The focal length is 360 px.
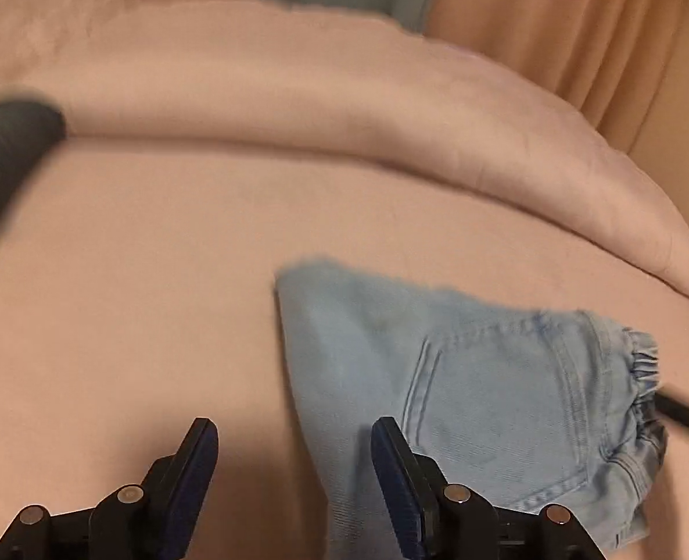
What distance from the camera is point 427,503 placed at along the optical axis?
72 mm

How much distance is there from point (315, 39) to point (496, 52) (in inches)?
27.56

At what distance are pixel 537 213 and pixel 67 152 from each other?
555 mm

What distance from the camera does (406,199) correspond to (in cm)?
33.6

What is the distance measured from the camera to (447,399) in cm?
17.4

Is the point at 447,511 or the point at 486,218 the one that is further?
the point at 486,218

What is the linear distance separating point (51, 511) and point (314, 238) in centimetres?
24.2

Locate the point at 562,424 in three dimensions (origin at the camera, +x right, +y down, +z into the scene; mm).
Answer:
(134, 80, 174)

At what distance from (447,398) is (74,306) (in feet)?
0.736

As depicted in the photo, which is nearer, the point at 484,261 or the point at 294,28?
the point at 484,261

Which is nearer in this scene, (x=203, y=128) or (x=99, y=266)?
(x=99, y=266)

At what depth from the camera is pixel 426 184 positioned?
1.208 feet

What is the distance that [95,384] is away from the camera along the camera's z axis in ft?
0.483

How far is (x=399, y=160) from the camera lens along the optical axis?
0.362 meters

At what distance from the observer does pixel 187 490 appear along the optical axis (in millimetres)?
73

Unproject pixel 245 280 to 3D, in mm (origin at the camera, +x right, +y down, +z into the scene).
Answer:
(-63, 0, 222)

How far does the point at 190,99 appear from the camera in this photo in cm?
30.0
